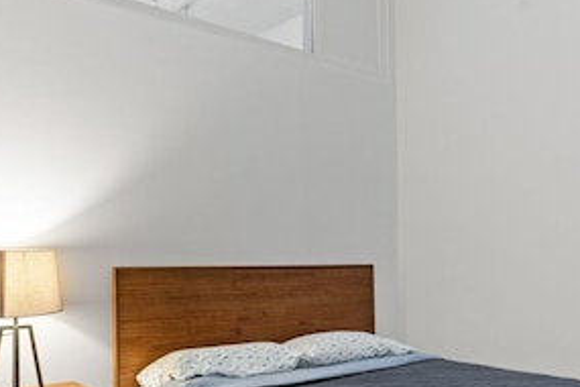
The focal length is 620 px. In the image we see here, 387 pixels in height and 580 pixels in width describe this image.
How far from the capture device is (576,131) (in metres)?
3.22

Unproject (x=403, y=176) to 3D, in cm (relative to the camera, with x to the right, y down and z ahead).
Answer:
(79, -11, 421)

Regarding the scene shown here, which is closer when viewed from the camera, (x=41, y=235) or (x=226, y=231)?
(x=41, y=235)

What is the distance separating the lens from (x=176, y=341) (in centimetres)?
303

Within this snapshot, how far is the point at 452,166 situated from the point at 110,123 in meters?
2.05

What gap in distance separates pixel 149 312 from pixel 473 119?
7.26 ft

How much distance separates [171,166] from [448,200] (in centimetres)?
175

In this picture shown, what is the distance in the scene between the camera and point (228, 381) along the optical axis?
2519 mm

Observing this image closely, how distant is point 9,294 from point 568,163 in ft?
8.94

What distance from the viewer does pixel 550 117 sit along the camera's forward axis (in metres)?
3.35

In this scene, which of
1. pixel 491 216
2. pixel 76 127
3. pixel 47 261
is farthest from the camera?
pixel 491 216

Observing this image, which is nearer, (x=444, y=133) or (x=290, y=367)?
(x=290, y=367)

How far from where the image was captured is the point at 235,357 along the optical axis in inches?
108

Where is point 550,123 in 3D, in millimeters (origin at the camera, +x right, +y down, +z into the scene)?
(1438, -380, 3348)

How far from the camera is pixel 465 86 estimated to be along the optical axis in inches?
151

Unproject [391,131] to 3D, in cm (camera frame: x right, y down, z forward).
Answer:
(71, -41, 426)

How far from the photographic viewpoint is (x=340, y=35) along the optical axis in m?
4.04

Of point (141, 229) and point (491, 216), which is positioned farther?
point (491, 216)

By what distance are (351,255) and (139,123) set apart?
61.1 inches

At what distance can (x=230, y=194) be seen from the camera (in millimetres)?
3377

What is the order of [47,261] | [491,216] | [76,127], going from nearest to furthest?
[47,261] → [76,127] → [491,216]

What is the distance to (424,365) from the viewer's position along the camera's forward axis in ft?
9.85

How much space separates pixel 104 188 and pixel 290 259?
114 cm
